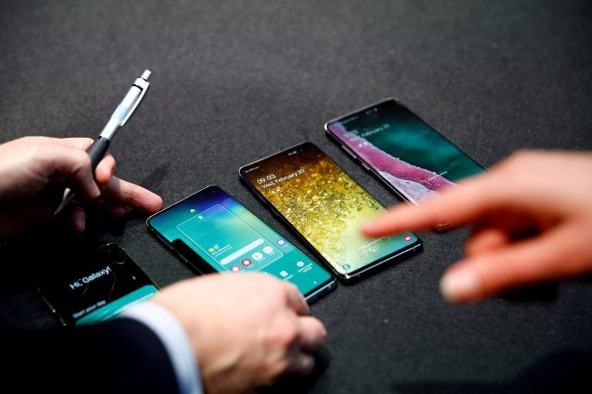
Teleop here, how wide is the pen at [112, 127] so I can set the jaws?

Close to 1.0 centimeters.

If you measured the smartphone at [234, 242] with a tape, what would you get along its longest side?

It measures roughly 15.4 centimeters.

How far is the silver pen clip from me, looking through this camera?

It's about 66.7 centimeters away.

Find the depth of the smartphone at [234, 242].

64.0 centimeters from the camera.

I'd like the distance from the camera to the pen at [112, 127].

It's about 65.3 centimeters away.

